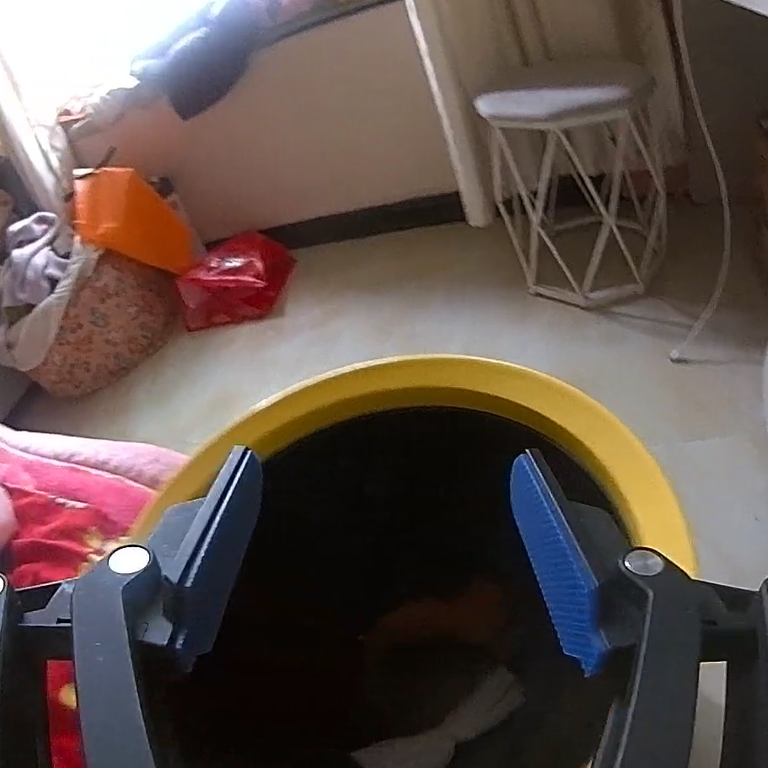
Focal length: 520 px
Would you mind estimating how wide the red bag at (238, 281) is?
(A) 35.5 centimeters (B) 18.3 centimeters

(A)

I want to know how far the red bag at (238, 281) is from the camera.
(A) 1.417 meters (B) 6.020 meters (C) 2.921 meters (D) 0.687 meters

(A)

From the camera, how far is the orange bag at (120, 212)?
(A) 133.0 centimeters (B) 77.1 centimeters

(A)

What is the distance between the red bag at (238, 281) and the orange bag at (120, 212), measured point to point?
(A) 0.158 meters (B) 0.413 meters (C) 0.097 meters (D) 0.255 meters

(B)

